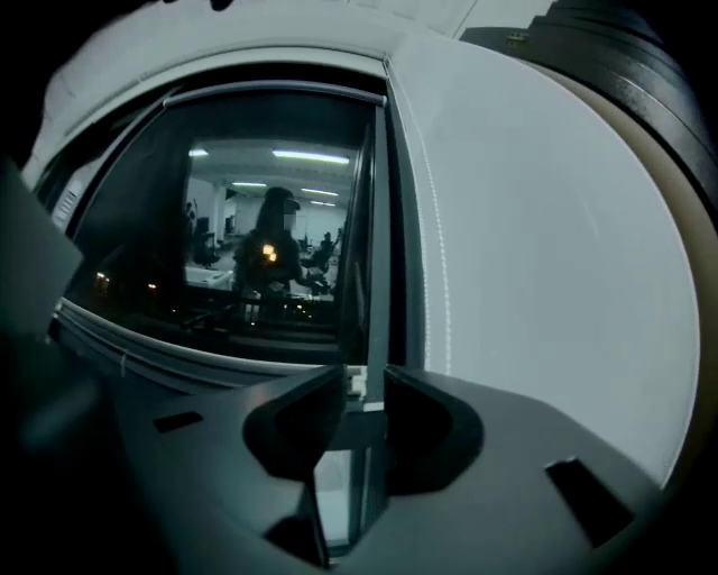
the point at column 378, row 170 vs the point at column 495, row 154 nearer:
The point at column 495, row 154.
true distance the point at column 436, row 170 to the point at column 362, row 190:
137mm.
the point at column 362, row 190 depth value:
295mm.
